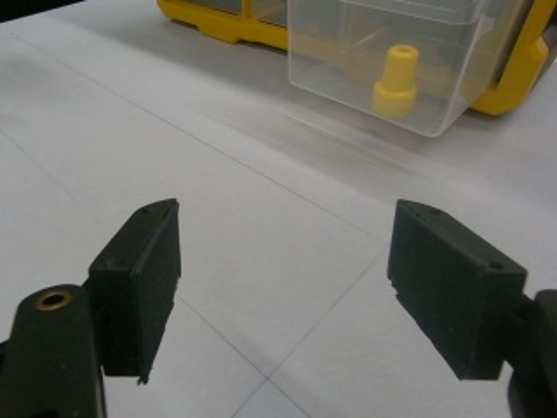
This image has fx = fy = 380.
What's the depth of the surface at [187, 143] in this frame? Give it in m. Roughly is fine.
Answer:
0.27 m
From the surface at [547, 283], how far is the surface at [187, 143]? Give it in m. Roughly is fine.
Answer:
0.22 m
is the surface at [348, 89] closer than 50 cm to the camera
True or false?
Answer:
True
